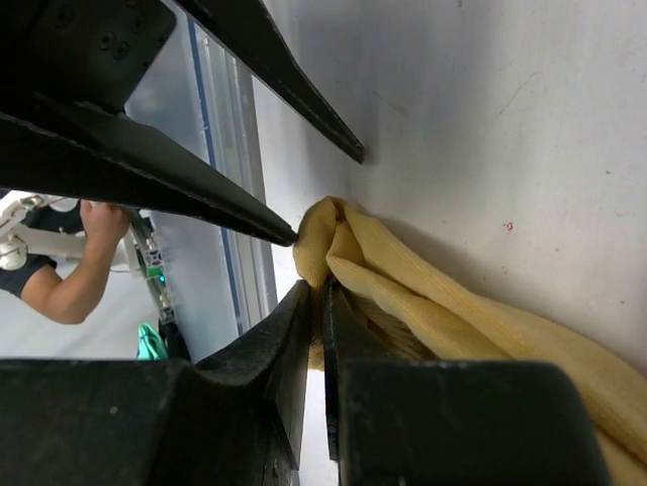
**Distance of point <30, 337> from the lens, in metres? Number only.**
1.230

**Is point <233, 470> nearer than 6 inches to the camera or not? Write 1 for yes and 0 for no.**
1

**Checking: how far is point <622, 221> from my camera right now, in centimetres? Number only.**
7.7

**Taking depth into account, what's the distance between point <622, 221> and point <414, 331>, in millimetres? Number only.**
53

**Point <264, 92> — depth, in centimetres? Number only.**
20.0

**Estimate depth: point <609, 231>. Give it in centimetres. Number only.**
7.9

